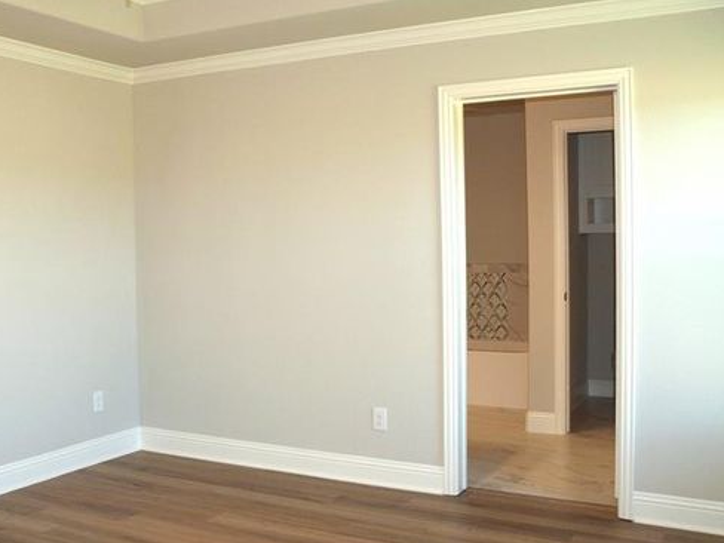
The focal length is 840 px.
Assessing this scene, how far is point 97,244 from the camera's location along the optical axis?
5.15 m

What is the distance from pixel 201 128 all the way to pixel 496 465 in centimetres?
276

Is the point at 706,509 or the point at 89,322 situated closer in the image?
the point at 706,509

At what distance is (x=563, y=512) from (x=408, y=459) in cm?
84

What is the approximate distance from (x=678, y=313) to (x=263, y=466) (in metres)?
2.50

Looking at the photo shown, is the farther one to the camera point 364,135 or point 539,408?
point 539,408

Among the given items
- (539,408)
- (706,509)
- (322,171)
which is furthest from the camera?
(539,408)

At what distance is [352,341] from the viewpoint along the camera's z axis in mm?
4817

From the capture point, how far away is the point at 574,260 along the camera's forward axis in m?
6.92

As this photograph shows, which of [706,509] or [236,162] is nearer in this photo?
[706,509]

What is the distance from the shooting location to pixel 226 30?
4.40m

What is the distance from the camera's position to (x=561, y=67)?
4245 mm

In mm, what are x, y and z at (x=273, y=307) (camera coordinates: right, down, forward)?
(-536, 219, 5025)

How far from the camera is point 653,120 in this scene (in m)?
4.09

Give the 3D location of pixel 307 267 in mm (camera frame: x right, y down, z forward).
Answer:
(-323, -23, 4917)

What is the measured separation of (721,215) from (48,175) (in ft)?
11.7

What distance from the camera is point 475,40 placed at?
4402mm

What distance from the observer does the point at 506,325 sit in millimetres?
7438

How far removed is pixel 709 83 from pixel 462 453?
2.22 meters

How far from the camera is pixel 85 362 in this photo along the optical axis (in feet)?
16.6

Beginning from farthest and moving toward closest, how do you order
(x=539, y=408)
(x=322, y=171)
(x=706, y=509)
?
(x=539, y=408)
(x=322, y=171)
(x=706, y=509)

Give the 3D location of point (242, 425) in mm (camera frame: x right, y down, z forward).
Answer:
(-741, 948, 5150)

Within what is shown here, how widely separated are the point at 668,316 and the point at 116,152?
3387mm
